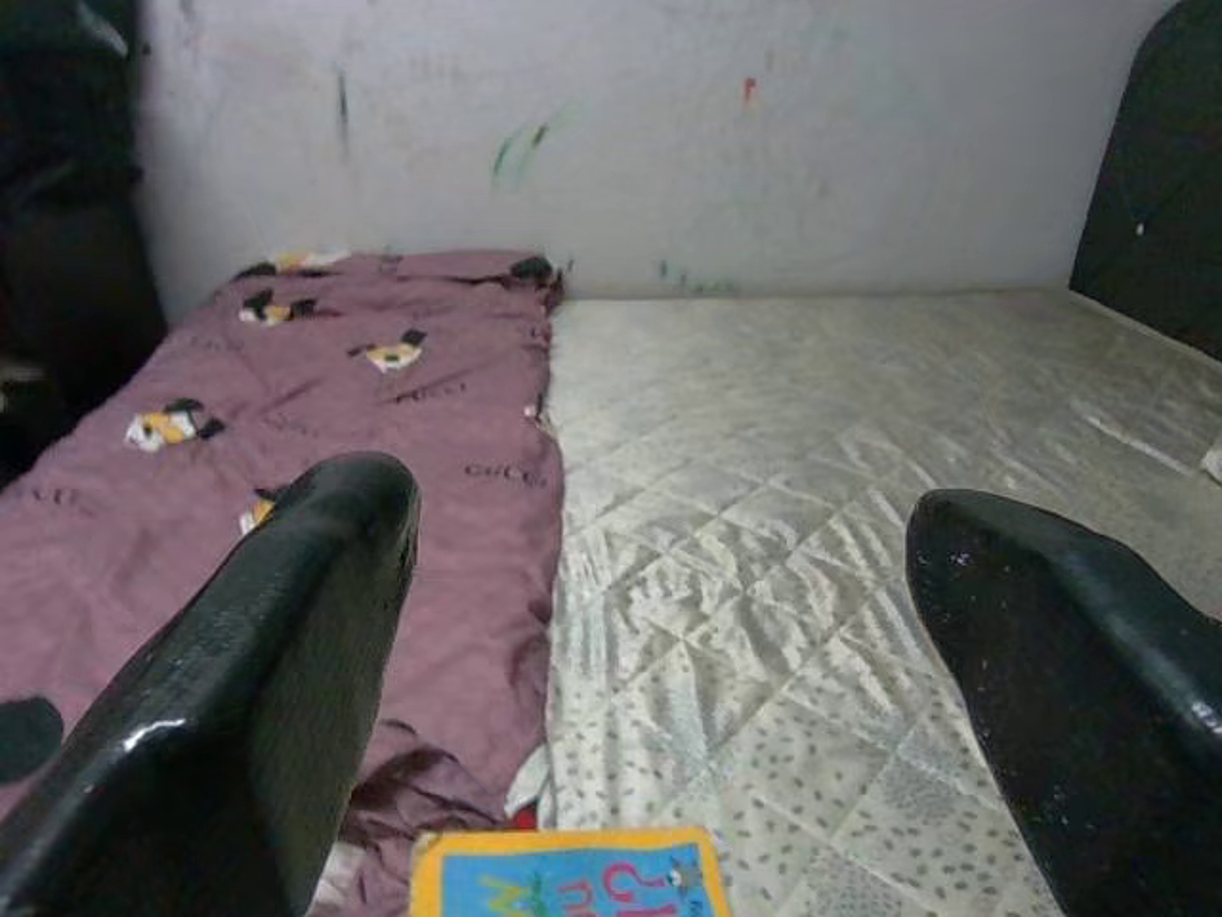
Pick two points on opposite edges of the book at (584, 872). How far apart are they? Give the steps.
True span ≈ 18.3 cm
Edge pixels: (413, 872), (718, 872)
Apparent span = 718 - 413 = 305 px
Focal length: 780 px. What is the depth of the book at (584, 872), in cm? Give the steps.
Distance = focal length * true span / apparent span = 780 * 18.3 / 305 = 46.8 cm
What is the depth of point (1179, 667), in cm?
6.0
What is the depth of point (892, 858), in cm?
49.8
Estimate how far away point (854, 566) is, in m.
0.768
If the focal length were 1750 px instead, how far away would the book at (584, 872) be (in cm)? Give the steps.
Distance = focal length * true span / apparent span = 1750 * 18.3 / 305 = 105.0 cm
